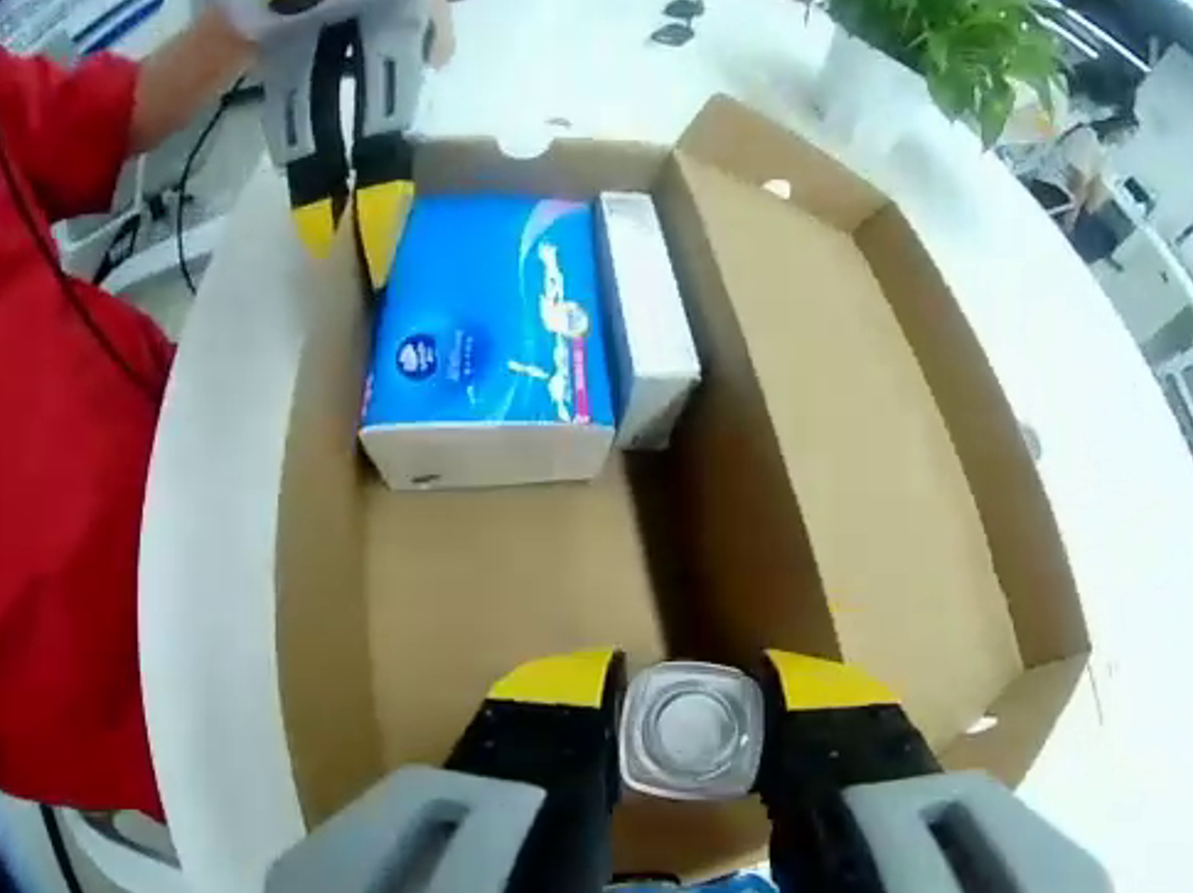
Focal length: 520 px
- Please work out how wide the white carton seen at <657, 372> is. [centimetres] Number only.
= 3.2
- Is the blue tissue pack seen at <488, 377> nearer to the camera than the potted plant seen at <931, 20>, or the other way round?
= blue tissue pack
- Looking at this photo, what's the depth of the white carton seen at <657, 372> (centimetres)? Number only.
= 20.1
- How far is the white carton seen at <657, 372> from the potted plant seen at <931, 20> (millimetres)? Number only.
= 535
